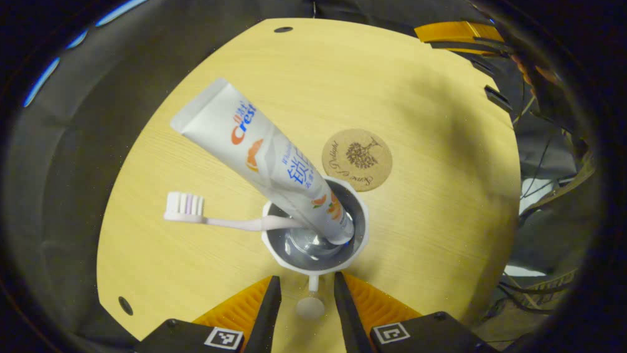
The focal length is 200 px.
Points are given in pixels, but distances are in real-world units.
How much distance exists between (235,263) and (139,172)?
282 mm

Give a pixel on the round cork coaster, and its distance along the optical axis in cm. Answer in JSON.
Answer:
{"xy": [357, 159], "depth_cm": 25.9}

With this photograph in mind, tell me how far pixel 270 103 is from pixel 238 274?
296 millimetres

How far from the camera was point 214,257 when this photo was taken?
0.227 meters

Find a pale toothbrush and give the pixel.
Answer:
(195,212)

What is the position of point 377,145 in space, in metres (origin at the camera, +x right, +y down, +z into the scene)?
(0.089, -0.050, 0.262)

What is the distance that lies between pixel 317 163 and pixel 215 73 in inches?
12.63

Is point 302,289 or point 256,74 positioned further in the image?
point 256,74

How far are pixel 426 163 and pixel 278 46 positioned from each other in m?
0.394

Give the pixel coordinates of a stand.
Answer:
[311,307]

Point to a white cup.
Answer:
(357, 206)

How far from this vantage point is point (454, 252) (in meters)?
0.219

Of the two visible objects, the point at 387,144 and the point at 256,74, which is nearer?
the point at 387,144

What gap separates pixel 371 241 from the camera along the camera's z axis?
0.232m

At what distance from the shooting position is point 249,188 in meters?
0.257

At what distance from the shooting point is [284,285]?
0.217m

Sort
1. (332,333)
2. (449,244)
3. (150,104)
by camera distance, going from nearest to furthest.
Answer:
1. (332,333)
2. (449,244)
3. (150,104)

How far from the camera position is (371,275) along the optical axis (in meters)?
0.218

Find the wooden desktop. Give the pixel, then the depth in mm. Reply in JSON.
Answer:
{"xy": [444, 215], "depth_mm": 236}

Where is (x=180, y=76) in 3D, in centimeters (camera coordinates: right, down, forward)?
(-30.4, -28.2, 33.0)

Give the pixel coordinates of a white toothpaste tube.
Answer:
[263,153]

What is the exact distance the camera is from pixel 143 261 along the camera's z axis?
0.221m

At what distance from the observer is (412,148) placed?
0.263 metres
